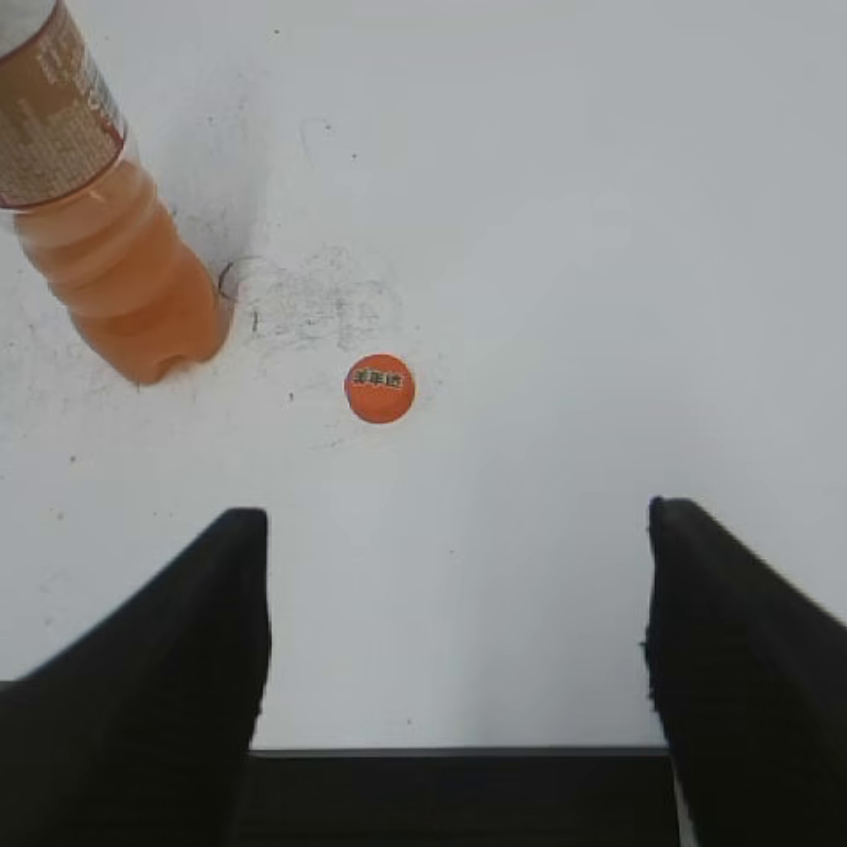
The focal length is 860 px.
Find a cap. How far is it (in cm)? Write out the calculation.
Pixel: (378, 389)
Edge pixels: (344, 389), (415, 389)
Span in pixels = 415 - 344 = 71 px
Physical span ≈ 3.0 cm
Distance = focal length · physical span / span in pixels = 860 · 3.0 / 71 = 36.3 cm
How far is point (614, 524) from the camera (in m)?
0.337
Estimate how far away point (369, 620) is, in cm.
32.5
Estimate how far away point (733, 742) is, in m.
0.087
